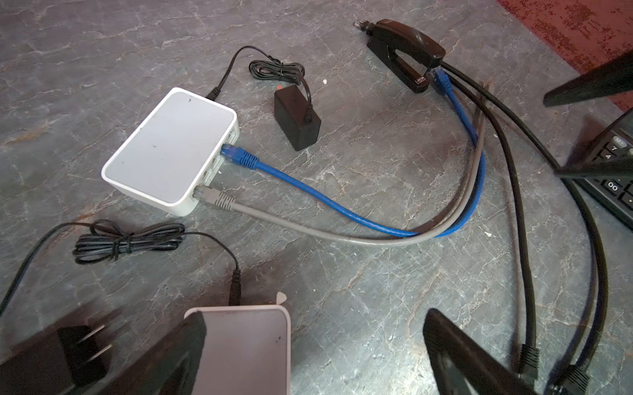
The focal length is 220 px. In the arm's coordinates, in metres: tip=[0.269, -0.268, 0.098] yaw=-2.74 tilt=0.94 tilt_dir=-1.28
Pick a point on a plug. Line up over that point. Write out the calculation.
Plug: at (297, 118)
Where the gripper would land: (295, 320)
Gap right in the image ≈ -0.006 m
Gap up in the image ≈ 0.158 m
Image right, in the arm's axes = (cos(yaw), sin(yaw)) = (cos(-2.74), sin(-2.74)) = (-0.920, -0.391)
Image up, in the arm's axes = (-sin(yaw), cos(yaw)) = (0.391, -0.920)
Move = gap right · image right + gap up · image up = -0.006 · (-0.920, -0.391) + 0.158 · (0.391, -0.920) = (0.067, -0.143) m
Goal = tip + move = (0.269, -0.268) + (0.067, -0.143) = (0.336, -0.411) m
Distance to move = √(0.067² + (-0.143)²) = 0.158 m
Lined up to begin with (within 0.02 m)? 0.158 ≥ 0.02, so no
